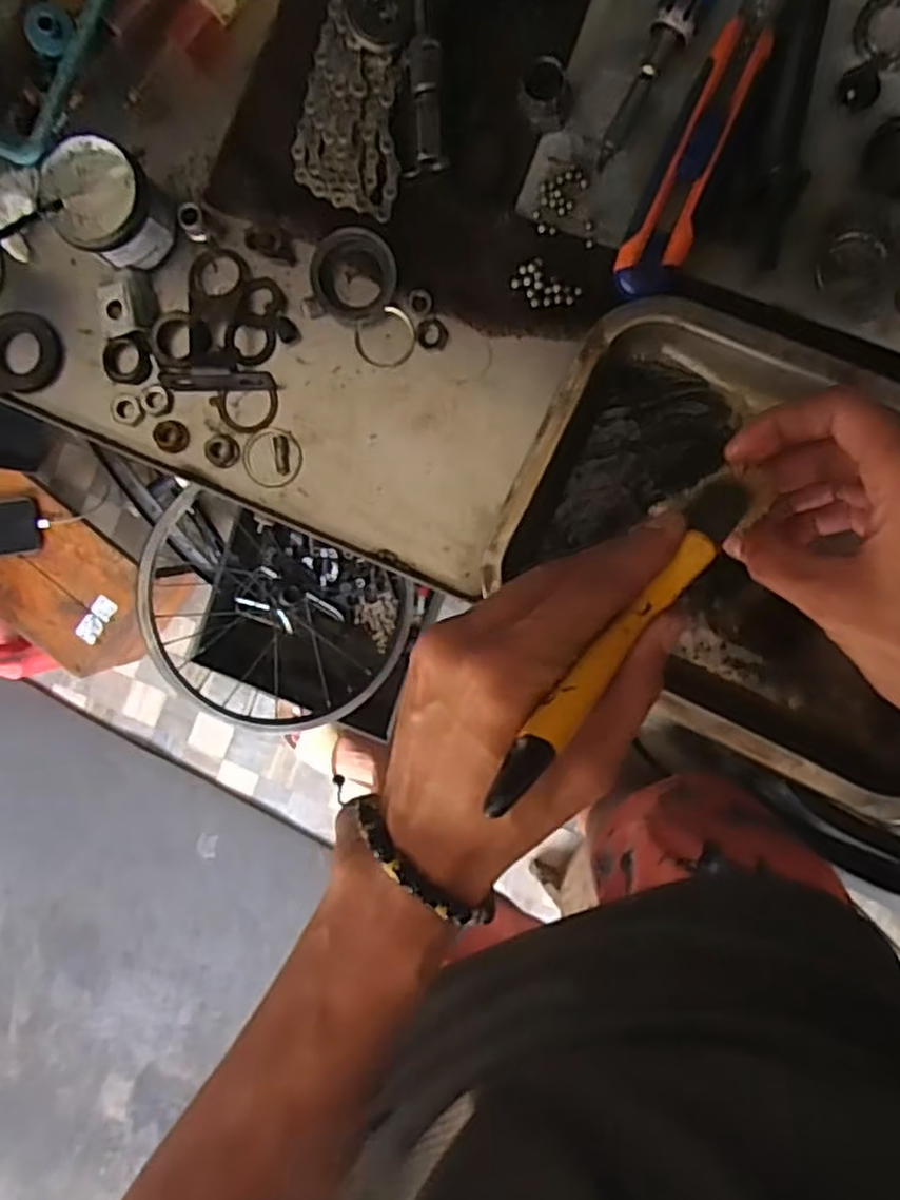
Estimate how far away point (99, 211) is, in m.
0.403
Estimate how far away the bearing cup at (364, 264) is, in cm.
42.9
